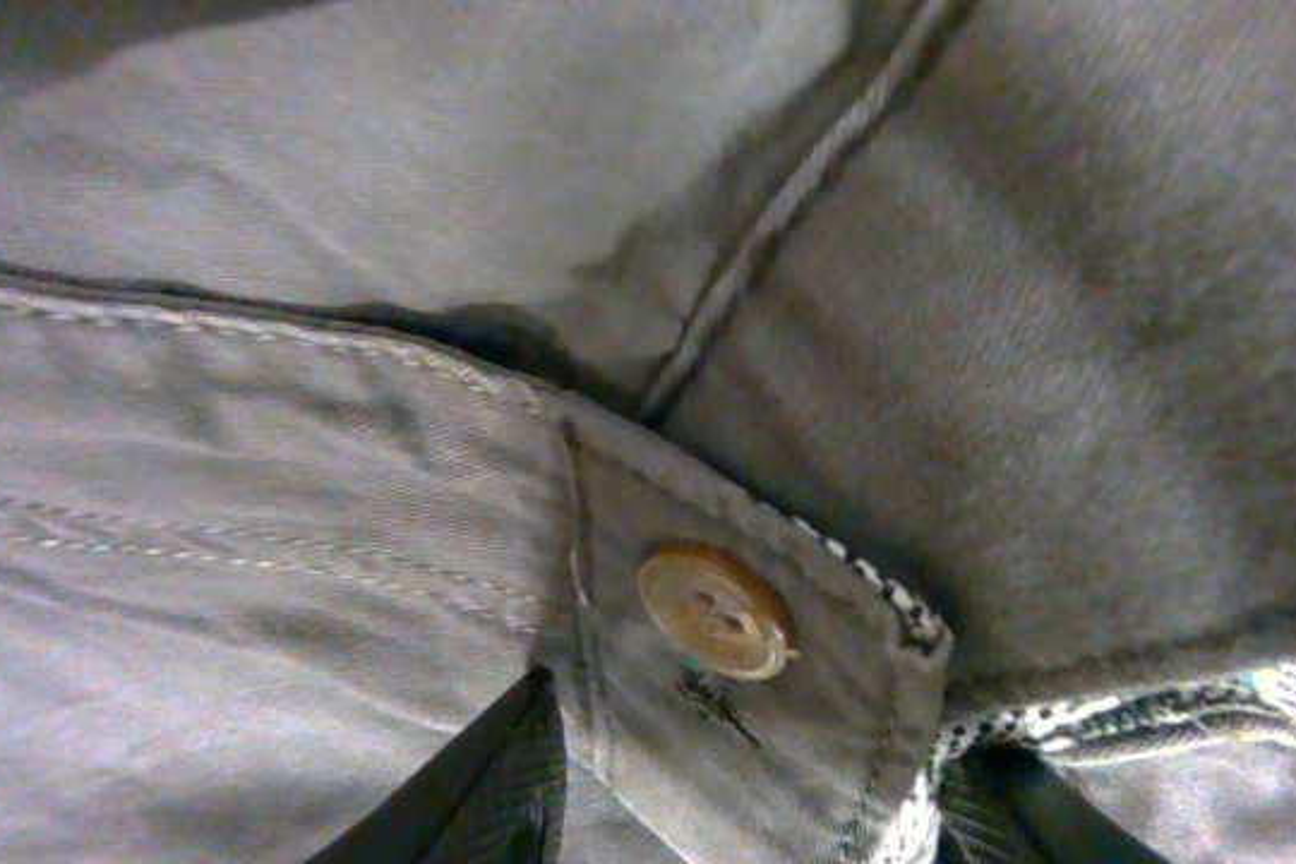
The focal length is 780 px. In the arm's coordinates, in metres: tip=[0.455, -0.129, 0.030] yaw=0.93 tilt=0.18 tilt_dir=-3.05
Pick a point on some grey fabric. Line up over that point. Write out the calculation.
Grey fabric: pixel (313, 526)
Where the gripper would land: (731, 708)
Offset right in the image ≈ -0.043 m
Offset up in the image ≈ 0.026 m
Image right, in the arm's axes = (cos(yaw), sin(yaw)) = (cos(0.93), sin(0.93)) = (0.598, 0.802)
Image up, in the arm's axes = (-sin(yaw), cos(yaw)) = (-0.802, 0.598)
Move = offset right × image right + offset up × image up = -0.043 × (0.598, 0.802) + 0.026 × (-0.802, 0.598) = (-0.047, -0.019) m
Target = tip + move = (0.455, -0.129) + (-0.047, -0.019) = (0.408, -0.148) m
Length of the move = √((-0.047)² + (-0.019)²) = 0.051 m
Lined up before moving (within 0.02 m)? 0.051 ≥ 0.02, so no
